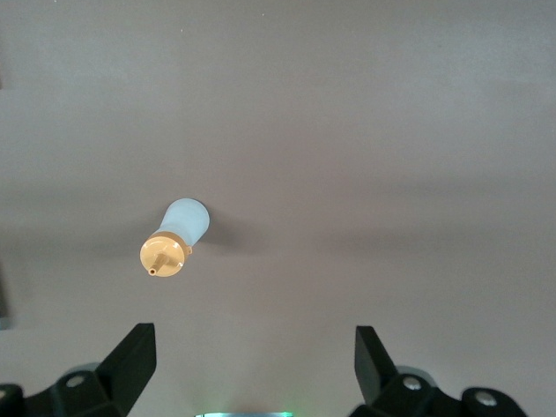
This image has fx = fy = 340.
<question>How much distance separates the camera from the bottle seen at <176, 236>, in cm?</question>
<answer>About 41.7cm.</answer>
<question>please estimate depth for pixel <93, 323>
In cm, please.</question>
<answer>About 61.2cm.</answer>
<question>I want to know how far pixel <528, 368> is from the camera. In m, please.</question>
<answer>About 0.657m.</answer>
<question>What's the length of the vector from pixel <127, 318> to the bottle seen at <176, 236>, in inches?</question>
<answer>About 11.5in.</answer>
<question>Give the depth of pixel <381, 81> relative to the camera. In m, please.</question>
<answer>About 0.508m.</answer>
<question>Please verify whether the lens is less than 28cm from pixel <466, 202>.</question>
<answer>No.</answer>
